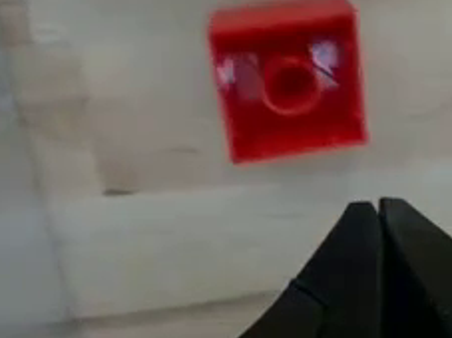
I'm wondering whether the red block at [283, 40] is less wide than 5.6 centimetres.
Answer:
yes
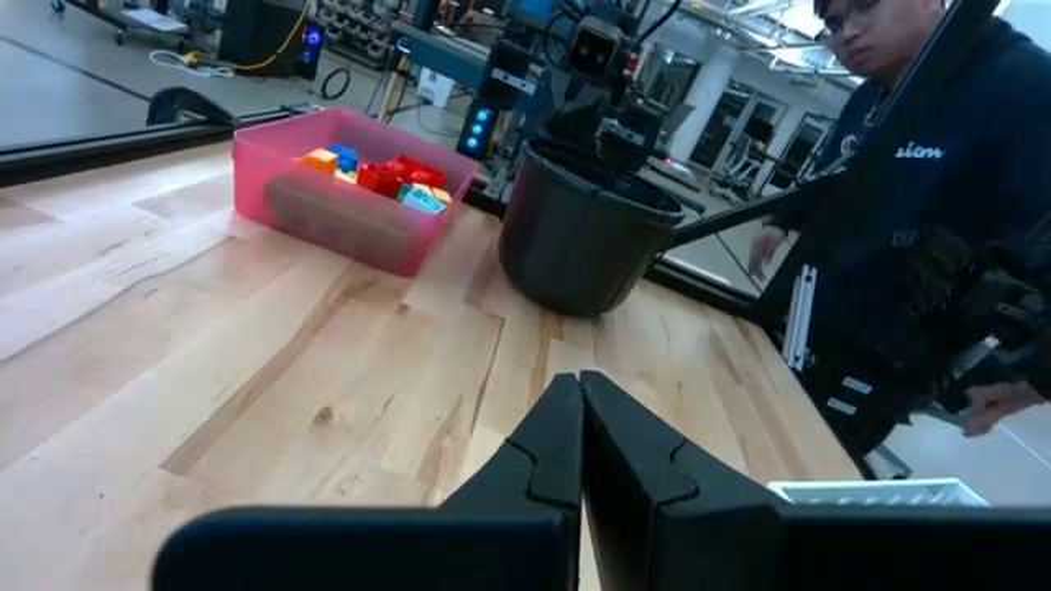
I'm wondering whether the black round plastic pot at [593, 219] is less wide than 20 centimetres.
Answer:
yes
